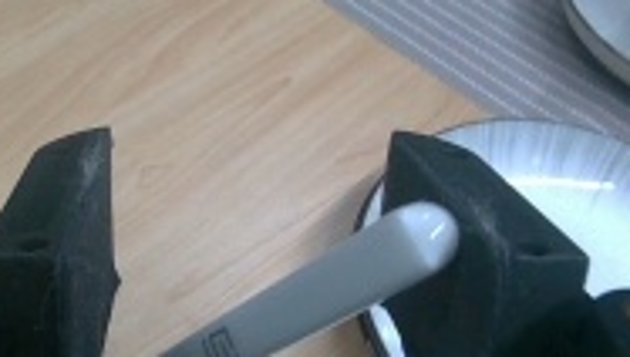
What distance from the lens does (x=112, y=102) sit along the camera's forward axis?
0.38 meters

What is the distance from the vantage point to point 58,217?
78 mm

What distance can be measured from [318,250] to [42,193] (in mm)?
270

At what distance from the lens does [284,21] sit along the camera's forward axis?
444 millimetres

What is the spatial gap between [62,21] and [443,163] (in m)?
0.37

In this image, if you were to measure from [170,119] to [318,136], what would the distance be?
79mm

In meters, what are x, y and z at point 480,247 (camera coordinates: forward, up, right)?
(0.083, -0.007, 0.017)

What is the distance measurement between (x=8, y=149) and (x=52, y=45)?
3.14 inches

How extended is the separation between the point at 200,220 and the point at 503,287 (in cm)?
27.9

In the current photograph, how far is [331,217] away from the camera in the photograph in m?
0.36

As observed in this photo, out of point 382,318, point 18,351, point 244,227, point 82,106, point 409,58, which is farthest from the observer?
point 409,58

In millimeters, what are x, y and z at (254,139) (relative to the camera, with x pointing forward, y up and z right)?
(384, 20, -33)

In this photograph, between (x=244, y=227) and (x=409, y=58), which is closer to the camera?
(x=244, y=227)

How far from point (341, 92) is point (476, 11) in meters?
0.12

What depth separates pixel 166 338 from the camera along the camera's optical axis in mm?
308

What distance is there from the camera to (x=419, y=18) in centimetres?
46.6

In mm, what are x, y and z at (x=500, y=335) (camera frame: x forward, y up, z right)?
(81, -16, 19)

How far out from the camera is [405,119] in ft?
1.35

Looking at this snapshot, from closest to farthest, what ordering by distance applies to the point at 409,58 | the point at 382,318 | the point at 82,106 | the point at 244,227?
1. the point at 382,318
2. the point at 244,227
3. the point at 82,106
4. the point at 409,58

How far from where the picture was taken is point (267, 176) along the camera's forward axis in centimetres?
37.1

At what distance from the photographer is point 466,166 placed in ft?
0.33

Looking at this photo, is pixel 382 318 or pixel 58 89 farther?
pixel 58 89

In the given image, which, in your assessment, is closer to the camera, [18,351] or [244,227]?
[18,351]
